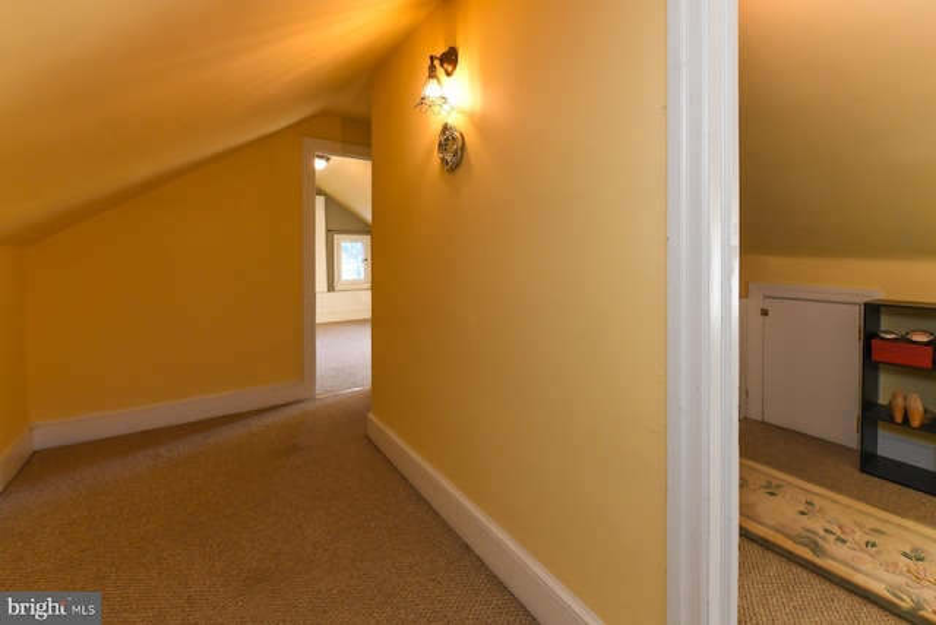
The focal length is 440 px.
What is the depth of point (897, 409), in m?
2.199
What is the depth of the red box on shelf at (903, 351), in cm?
210.2
